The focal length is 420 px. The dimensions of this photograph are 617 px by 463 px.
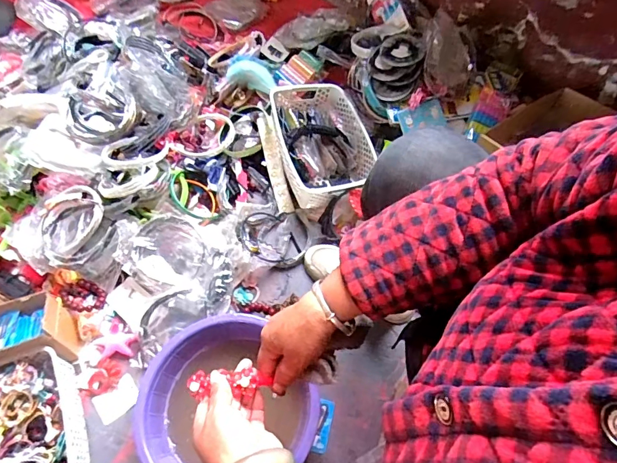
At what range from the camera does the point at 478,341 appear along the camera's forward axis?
25.6 centimetres

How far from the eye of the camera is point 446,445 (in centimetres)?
22.9

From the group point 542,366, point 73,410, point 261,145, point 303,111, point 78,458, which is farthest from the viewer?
point 303,111

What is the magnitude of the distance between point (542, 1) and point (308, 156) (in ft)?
2.040

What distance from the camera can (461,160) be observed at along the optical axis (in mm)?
439

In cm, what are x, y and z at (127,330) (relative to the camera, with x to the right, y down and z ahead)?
(-35.7, 19.6, 82.5)

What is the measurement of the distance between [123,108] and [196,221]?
0.316m

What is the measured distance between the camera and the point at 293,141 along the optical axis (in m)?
0.948

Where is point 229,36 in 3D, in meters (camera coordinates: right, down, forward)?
(-0.241, -0.598, 1.278)

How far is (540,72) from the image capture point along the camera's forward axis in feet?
3.368

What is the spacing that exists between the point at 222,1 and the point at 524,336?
4.678ft

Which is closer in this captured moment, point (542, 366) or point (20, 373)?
point (542, 366)

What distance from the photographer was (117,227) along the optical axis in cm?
84.5

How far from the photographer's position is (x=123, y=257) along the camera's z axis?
838mm

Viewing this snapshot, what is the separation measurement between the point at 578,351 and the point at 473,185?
19.8cm

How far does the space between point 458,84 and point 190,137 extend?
2.117 ft

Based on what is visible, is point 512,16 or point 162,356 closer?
point 162,356

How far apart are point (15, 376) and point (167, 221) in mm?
375

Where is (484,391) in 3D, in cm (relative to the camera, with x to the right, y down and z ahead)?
(8.8, 8.0, 20.9)

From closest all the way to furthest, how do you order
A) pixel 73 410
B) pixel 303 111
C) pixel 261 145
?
pixel 73 410 → pixel 261 145 → pixel 303 111

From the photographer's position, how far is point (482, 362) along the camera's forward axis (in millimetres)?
240

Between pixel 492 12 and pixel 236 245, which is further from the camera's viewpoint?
pixel 492 12

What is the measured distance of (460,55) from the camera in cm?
93.7
